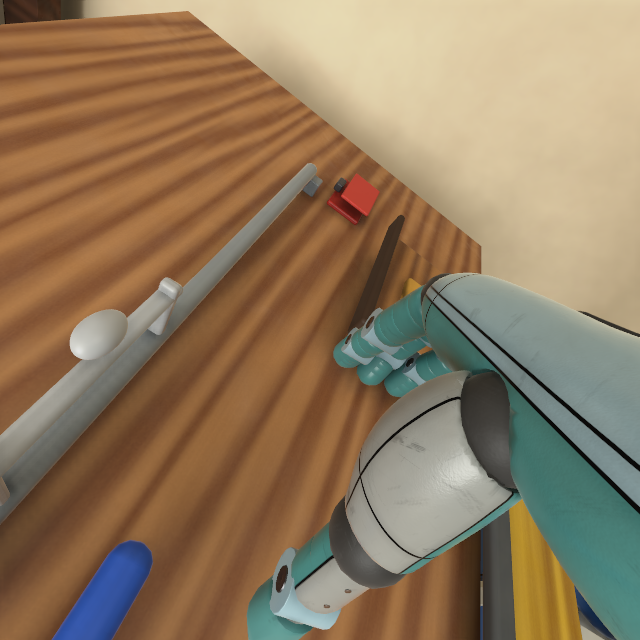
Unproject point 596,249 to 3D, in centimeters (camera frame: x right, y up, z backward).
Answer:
(73.4, 18.7, -96.7)

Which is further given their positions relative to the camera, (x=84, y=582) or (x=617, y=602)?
(x=84, y=582)

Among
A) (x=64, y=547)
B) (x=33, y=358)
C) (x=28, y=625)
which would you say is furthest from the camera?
(x=33, y=358)

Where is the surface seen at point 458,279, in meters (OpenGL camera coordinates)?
(0.047, 0.014, -0.124)

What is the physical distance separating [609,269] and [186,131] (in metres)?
1.097

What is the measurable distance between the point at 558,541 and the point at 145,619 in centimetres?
23.7

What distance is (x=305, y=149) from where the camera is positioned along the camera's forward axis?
1.933 feet

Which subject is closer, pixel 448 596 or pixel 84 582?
pixel 84 582

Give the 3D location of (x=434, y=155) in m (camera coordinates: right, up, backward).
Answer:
(0.297, 0.427, -0.944)

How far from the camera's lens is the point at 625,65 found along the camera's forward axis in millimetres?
729

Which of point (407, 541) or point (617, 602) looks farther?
point (407, 541)

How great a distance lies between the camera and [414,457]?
0.279ft

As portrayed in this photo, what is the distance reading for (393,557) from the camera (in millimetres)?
94

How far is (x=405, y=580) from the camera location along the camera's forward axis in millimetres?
291

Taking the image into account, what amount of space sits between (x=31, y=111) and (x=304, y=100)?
0.752 m

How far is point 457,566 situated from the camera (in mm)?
321

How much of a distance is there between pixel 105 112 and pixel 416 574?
0.549 m

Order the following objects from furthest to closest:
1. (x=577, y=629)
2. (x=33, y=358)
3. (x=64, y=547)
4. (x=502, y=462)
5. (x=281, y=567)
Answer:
(x=577, y=629)
(x=33, y=358)
(x=64, y=547)
(x=281, y=567)
(x=502, y=462)

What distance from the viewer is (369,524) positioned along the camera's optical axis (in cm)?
9.6

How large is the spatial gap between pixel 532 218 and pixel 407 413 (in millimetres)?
1072

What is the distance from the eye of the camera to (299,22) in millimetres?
853

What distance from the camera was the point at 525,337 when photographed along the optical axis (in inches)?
3.24

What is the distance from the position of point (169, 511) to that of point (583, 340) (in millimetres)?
252
